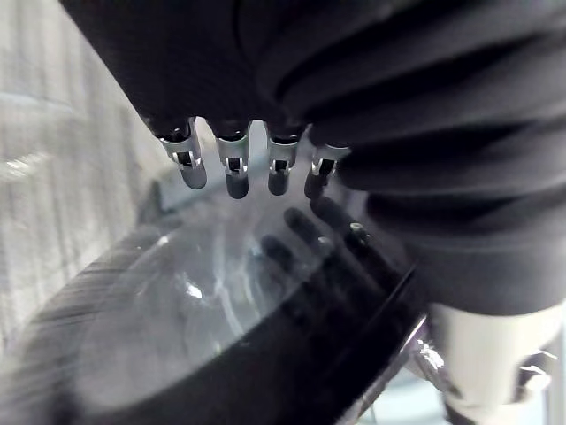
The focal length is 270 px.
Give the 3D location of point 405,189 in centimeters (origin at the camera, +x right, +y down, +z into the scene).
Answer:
(3.9, -1.1, 8.9)

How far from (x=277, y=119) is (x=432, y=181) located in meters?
0.06

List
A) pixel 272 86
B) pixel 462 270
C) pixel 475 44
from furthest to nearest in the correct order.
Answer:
pixel 462 270 → pixel 272 86 → pixel 475 44

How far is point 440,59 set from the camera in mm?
50

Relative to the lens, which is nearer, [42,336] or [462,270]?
[462,270]

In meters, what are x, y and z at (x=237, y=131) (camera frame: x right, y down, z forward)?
(-0.026, -0.044, 0.133)

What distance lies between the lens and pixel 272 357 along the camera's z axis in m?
0.21

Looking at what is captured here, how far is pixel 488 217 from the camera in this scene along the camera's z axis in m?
0.08

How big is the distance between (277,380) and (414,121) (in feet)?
0.63

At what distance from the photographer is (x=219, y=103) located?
89 millimetres

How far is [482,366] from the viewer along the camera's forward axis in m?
0.14

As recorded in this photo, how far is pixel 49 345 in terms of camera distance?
0.26 metres

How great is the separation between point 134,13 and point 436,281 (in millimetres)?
141

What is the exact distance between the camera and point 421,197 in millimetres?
90

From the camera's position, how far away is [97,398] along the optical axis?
0.680 ft

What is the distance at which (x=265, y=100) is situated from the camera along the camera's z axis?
0.09 meters

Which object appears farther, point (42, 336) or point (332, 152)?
point (42, 336)

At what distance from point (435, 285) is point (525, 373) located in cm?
8.1

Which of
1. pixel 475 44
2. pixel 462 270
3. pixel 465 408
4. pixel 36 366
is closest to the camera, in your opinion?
pixel 475 44

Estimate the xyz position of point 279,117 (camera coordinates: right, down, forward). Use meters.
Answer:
(-0.004, -0.039, 0.100)

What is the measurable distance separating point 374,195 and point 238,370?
0.592 feet

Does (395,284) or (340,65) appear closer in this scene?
(340,65)

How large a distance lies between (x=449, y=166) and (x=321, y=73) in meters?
0.04
